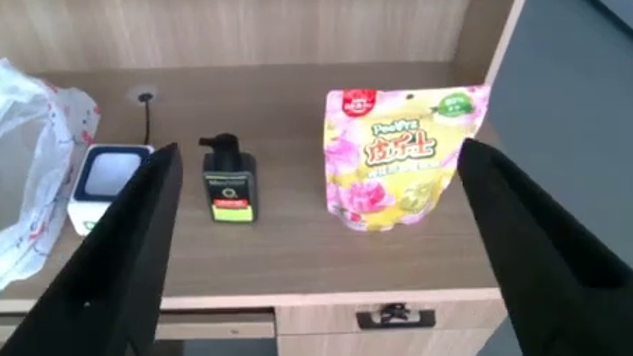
Prompt: Is there a bottle in view? True or false?
Response: True

